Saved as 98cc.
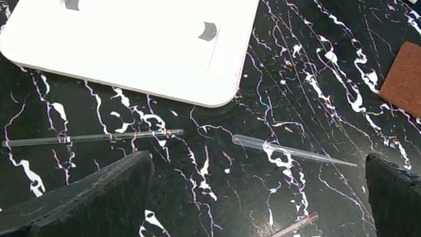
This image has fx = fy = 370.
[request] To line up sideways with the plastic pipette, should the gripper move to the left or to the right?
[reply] Right
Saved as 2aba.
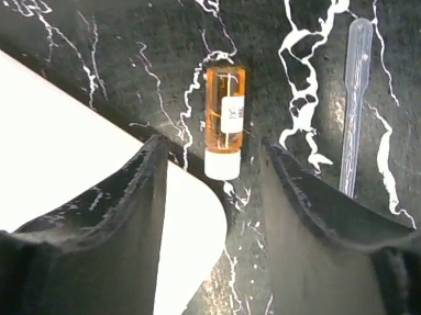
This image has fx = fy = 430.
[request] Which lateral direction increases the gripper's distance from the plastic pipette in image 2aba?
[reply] Left
